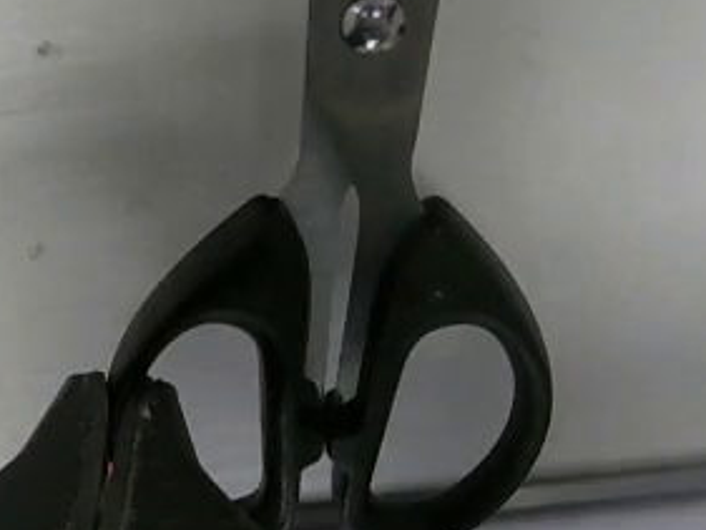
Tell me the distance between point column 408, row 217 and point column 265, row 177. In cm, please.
My estimate is 2.7 centimeters.

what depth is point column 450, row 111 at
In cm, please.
Roughly 14.6 centimeters from the viewpoint.

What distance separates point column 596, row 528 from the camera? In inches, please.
About 8.1 inches.

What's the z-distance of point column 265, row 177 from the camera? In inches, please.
5.8 inches or so.

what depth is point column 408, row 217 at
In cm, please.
Around 13.2 centimeters.

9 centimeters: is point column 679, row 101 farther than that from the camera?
yes

